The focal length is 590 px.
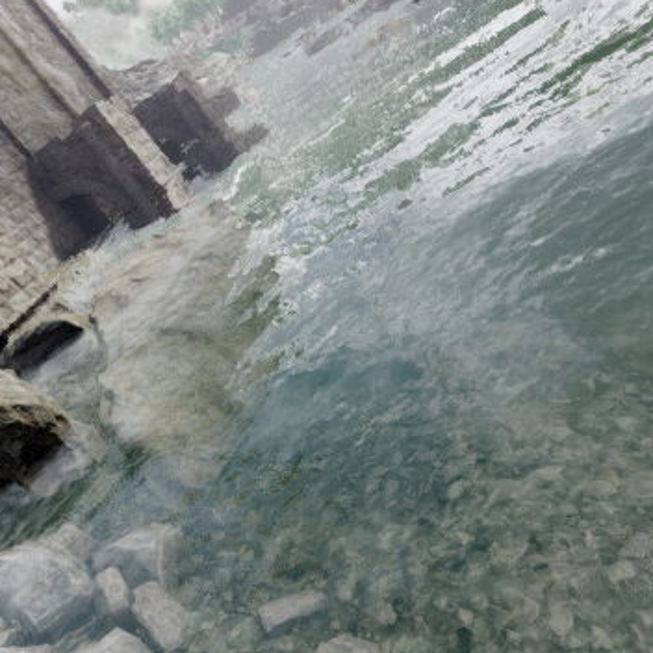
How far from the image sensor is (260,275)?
329 inches

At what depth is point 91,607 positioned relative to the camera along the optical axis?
185 inches

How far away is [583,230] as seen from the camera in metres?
6.30

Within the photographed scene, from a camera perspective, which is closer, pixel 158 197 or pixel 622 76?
pixel 622 76

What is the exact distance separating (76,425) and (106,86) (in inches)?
996

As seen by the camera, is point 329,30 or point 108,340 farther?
point 329,30

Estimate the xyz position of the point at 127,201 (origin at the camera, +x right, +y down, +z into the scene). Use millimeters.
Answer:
(-6552, -4112, 19560)

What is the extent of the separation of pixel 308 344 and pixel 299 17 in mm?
67115

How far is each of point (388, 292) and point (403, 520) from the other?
11.7 feet

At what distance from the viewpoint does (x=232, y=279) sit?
8628 millimetres

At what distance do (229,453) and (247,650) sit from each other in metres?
2.30

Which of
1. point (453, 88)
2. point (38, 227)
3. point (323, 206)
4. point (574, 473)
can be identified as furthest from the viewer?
point (38, 227)

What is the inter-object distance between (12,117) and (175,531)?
63.8 feet

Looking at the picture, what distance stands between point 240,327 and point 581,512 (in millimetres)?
4946

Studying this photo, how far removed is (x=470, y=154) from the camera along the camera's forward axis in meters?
10.2

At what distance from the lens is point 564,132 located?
8.88 m

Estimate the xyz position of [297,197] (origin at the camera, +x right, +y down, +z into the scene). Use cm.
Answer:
(-54, -240, 1106)

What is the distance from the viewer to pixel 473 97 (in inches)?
513

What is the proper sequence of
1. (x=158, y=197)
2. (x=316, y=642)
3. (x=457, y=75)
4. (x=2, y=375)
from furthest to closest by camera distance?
1. (x=158, y=197)
2. (x=457, y=75)
3. (x=2, y=375)
4. (x=316, y=642)

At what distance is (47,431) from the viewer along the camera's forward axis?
618cm

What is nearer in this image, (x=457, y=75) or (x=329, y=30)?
(x=457, y=75)

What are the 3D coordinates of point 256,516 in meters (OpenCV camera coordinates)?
(-0.58, 1.60, 4.97)

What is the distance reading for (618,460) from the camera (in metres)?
3.81
